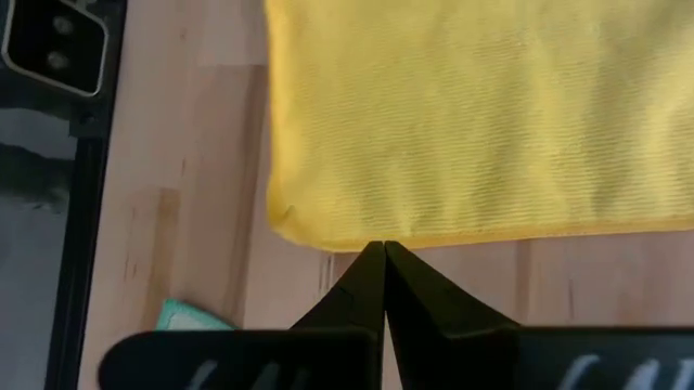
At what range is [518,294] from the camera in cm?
15.0

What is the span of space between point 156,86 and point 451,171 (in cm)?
16.4

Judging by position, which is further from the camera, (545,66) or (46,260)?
(46,260)

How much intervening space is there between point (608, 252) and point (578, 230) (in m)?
0.015

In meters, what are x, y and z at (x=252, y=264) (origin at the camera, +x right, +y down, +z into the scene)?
(-0.049, 0.034, 0.174)

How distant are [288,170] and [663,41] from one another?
0.564 feet

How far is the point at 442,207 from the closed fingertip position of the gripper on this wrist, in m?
0.060

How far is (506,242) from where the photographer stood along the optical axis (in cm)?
15.3

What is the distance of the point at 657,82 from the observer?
5.73 inches

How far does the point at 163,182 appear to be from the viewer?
18.8 cm

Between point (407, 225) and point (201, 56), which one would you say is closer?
point (407, 225)

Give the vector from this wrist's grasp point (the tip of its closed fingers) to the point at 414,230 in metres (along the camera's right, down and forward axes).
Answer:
(0.018, -0.003, 0.051)

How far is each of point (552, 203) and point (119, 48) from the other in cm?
24.1

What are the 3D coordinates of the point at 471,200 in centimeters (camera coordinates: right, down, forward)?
(5.4, 0.2, 15.7)

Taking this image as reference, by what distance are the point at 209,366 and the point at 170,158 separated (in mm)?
177

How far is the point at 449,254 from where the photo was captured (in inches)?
6.18

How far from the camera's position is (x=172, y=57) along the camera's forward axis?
192 millimetres

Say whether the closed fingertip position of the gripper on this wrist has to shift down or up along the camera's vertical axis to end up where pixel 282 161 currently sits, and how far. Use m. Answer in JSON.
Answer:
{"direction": "up", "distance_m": 0.036}

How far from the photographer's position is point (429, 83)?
0.537ft

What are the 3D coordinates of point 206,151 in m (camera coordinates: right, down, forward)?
(-0.076, -0.024, 0.184)

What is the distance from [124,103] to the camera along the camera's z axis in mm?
196

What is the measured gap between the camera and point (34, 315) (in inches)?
7.80

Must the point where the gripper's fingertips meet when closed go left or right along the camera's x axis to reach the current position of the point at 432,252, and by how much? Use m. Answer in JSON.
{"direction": "right", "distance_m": 0.026}

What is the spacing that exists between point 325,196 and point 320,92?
52 millimetres

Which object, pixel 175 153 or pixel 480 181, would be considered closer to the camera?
pixel 480 181
